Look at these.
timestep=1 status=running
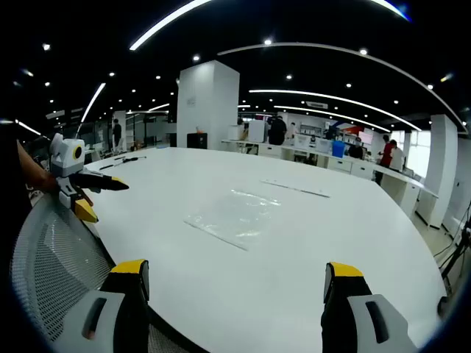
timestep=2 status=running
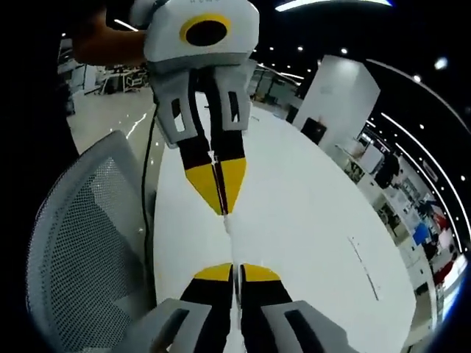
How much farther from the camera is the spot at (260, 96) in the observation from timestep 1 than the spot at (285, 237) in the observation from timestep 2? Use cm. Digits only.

444.0

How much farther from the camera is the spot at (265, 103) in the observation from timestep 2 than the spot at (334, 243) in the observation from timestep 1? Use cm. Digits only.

438.1

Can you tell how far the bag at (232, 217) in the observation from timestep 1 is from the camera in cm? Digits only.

38.0

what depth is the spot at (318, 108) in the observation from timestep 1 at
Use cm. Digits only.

453.6

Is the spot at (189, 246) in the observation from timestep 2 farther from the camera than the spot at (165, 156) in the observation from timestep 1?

No.

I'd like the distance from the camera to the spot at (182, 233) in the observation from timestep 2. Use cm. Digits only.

27.3

